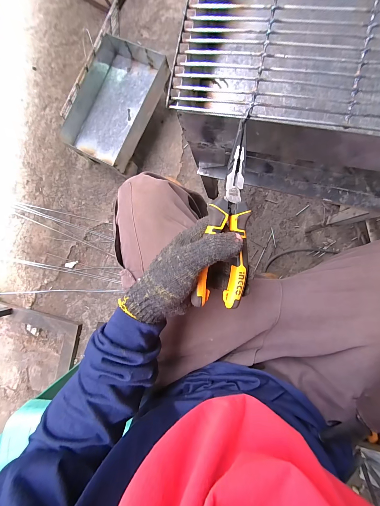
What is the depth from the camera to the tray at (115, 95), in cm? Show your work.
Edges: (144, 47), (89, 159)
Actual span across the line of sight: about 41.0 cm
Span in the image = sqrt((144 - 89)^2 + (159 - 47)^2) = 125 px
Focal length: about 220 px
Depth = focal length * actual span / span in the image = 220 * 41.0 / 125 = 72.2 cm
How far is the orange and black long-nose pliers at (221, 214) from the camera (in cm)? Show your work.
Edges: (240, 121), (207, 301)
Actual span across the line of sight: about 20.4 cm
Span in the image = sqrt((240 - 207)^2 + (301 - 121)^2) = 183 px
Depth = focal length * actual span / span in the image = 220 * 20.4 / 183 = 24.5 cm
